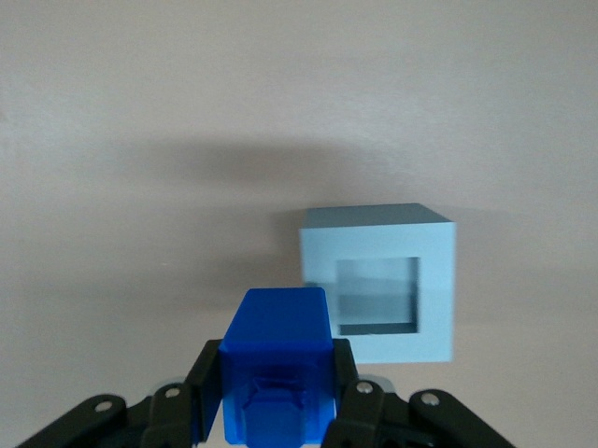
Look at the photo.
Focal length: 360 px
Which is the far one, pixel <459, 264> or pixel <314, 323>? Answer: pixel <459, 264>
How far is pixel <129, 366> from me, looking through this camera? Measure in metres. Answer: 0.325
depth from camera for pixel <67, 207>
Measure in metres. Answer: 0.301
